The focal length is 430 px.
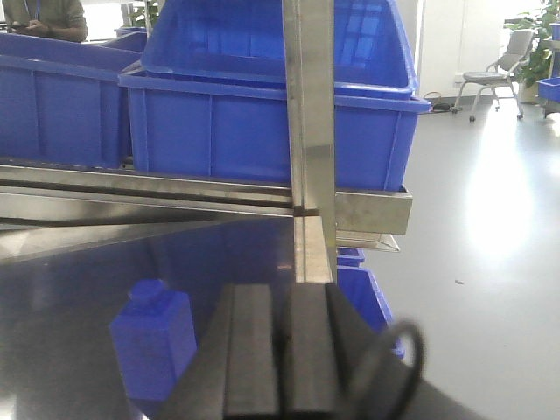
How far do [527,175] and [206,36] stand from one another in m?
2.594

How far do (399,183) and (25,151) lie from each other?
2.039 feet

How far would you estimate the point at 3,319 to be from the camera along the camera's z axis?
420mm

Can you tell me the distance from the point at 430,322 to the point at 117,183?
1233mm

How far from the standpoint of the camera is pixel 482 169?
295.8cm

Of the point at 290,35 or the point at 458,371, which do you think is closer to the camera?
the point at 290,35

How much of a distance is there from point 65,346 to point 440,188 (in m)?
2.605

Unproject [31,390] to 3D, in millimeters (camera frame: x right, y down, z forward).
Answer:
(-190, 151, 333)

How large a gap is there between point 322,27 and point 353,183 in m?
0.253

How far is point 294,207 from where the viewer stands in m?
0.636

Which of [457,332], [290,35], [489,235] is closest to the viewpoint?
[290,35]

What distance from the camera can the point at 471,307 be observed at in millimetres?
1576

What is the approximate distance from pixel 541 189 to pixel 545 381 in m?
1.650

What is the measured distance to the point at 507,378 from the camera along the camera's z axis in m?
1.260

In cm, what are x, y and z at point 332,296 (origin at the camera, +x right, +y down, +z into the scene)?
(1.3, 2.6, 11.0)

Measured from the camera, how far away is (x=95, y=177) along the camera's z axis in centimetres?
66.5

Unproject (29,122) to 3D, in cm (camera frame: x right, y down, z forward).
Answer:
(-40.8, -11.9, 70.9)

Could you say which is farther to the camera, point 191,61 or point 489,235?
point 489,235

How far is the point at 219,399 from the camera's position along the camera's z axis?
0.243ft

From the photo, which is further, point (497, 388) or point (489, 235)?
point (489, 235)

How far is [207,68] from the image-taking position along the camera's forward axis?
894 millimetres

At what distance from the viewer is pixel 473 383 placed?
125.0 centimetres

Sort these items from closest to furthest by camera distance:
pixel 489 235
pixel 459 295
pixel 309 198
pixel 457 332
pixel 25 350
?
pixel 25 350, pixel 309 198, pixel 457 332, pixel 459 295, pixel 489 235
